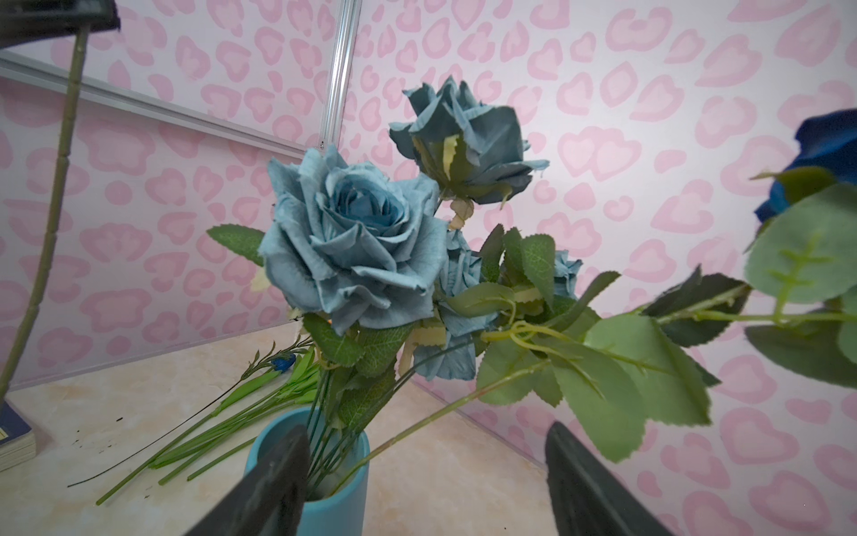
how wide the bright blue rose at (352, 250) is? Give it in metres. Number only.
0.074

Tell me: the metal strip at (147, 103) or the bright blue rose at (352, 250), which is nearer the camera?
bright blue rose

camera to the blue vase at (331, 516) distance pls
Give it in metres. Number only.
0.163

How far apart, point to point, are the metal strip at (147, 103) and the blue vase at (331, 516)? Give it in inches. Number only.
24.0

